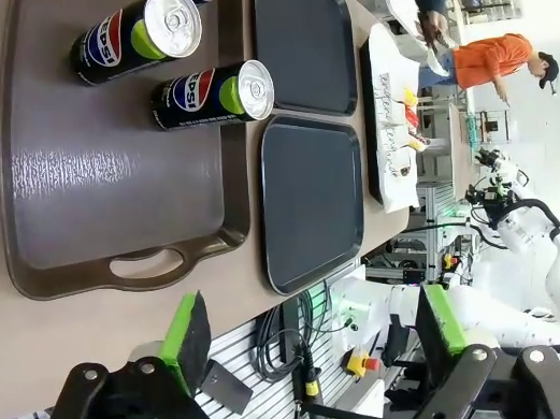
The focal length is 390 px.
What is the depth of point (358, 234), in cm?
78.8
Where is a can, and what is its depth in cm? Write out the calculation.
Location: (213, 95)
Edges: (210, 70), (215, 123)
Span in pixels = √((215 - 210)² + (123 - 70)²) = 53 px
Real span ≈ 4.6 cm
Depth = focal length × real span / span in pixels = 390 × 4.6 / 53 = 33.8 cm
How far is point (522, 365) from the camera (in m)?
0.08
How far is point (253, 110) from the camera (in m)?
0.32
